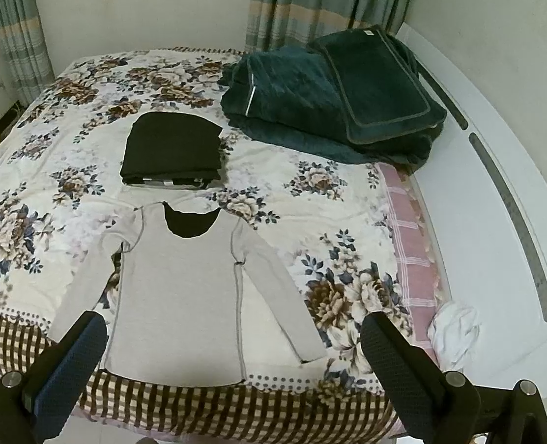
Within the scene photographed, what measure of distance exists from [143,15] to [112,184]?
137.7 centimetres

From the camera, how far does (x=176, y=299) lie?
620 mm

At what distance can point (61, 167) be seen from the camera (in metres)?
0.769

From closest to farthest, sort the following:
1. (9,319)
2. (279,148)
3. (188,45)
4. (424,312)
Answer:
1. (9,319)
2. (424,312)
3. (279,148)
4. (188,45)

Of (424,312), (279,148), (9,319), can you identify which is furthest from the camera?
(279,148)

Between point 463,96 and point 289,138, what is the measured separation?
2.230 ft

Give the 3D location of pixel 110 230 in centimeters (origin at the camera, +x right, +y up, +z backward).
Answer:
(-40.0, -2.0, -67.7)

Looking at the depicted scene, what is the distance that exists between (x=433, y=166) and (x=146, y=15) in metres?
1.759

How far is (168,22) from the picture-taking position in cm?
147.7

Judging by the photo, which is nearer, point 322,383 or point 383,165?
point 322,383

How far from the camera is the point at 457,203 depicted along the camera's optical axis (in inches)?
36.11

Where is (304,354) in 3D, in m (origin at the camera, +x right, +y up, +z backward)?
(0.071, -0.279, -0.603)

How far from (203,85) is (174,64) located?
0.249m

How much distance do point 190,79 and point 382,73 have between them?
0.747m

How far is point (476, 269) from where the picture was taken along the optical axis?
80.2cm

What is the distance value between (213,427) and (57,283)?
1.569 feet

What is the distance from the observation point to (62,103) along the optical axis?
37.62 inches

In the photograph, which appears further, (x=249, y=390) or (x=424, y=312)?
(x=424, y=312)

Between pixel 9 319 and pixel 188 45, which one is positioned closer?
pixel 9 319

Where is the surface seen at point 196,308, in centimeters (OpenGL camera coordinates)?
(-16.1, -18.6, -61.9)

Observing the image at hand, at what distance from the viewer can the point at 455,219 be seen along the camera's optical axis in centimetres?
92.1

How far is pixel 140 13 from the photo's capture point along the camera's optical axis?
1.406 metres

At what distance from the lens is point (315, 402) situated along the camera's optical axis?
548mm
